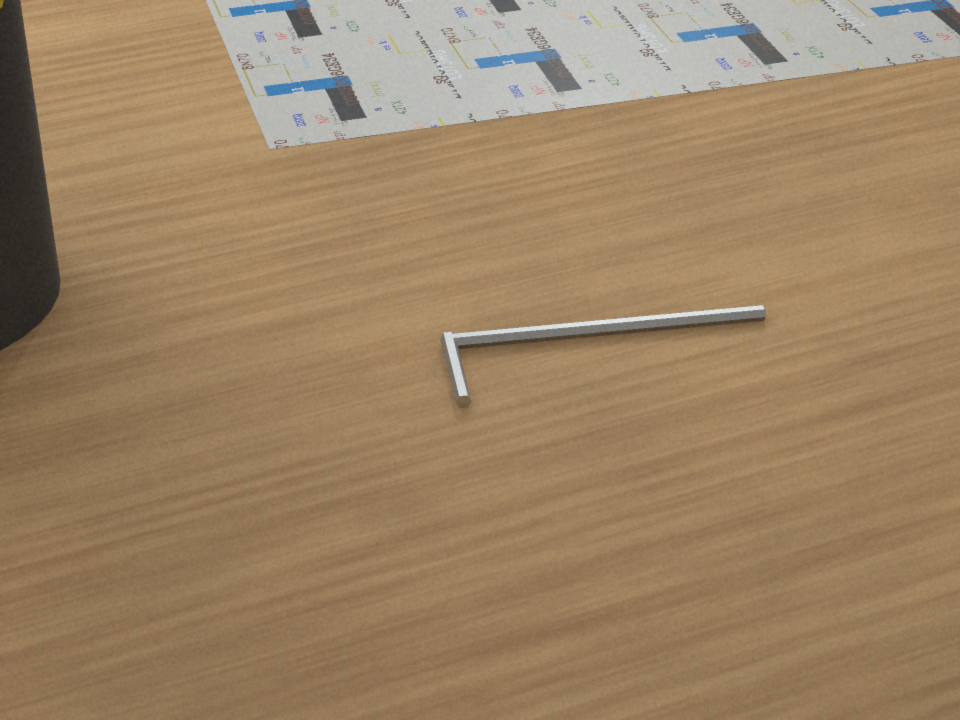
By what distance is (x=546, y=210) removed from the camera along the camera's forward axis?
1.997 feet

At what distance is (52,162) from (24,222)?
10.3 centimetres

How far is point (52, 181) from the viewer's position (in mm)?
633

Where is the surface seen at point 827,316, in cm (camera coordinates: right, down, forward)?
(9.1, -1.1, 55.3)

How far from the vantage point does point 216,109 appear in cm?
67.4

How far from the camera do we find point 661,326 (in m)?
0.547

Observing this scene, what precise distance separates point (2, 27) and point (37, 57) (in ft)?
0.646

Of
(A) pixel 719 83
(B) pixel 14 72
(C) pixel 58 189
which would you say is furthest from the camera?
(A) pixel 719 83

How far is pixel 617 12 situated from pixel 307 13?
4.25 inches

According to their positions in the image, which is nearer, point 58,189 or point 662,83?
point 58,189

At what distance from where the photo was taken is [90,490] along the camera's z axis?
49.3 centimetres

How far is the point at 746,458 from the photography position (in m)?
0.498

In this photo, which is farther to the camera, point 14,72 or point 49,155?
point 49,155

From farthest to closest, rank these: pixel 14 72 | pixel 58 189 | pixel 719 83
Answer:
pixel 719 83 → pixel 58 189 → pixel 14 72

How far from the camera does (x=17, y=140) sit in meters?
0.535

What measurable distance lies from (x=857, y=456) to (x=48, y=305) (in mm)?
217

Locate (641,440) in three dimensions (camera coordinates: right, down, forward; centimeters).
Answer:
(3.8, 1.9, 50.5)

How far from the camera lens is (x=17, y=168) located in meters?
0.537

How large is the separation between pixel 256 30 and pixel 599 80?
4.93 inches

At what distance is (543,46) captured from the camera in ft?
2.331

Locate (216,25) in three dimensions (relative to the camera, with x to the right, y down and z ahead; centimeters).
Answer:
(-9.1, -11.6, 73.4)

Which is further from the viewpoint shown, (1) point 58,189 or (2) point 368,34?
(2) point 368,34

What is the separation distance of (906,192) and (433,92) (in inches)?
6.23
